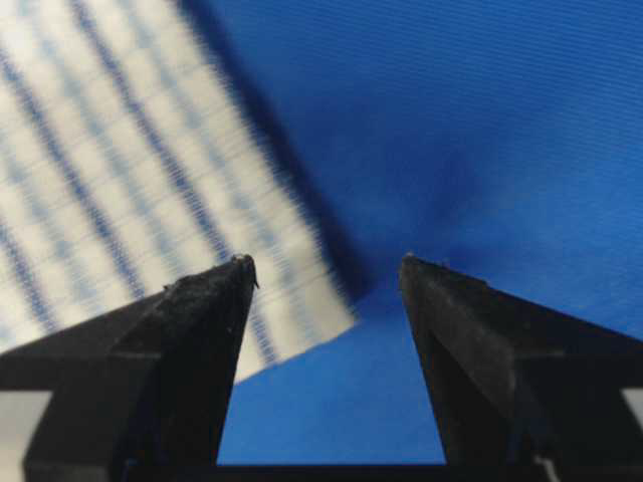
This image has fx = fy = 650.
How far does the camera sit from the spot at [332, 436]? roughly 7.6 in
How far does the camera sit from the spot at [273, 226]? roughly 7.3 in
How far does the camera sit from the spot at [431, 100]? roughly 7.2 in
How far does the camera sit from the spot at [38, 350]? roughly 3.5 in
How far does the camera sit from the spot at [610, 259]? roughly 7.3 in
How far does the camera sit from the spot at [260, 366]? roughly 7.4 in
